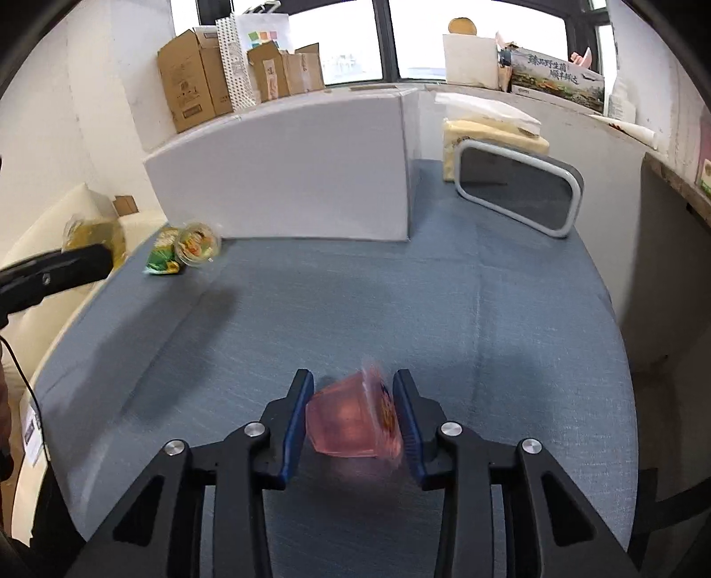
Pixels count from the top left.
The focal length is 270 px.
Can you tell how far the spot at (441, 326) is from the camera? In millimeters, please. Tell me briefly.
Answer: The spot at (441, 326) appears at a camera distance of 154 millimeters.
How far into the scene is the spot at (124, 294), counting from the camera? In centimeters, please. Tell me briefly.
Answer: Relative to the camera, the spot at (124, 294) sits at a depth of 23.3 centimeters.
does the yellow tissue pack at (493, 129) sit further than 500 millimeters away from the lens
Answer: no
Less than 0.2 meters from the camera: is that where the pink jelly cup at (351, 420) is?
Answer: yes
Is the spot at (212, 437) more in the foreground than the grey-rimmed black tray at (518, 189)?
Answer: yes
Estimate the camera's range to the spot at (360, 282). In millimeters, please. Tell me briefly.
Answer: Seen from the camera, the spot at (360, 282) lies at a depth of 190 millimeters.
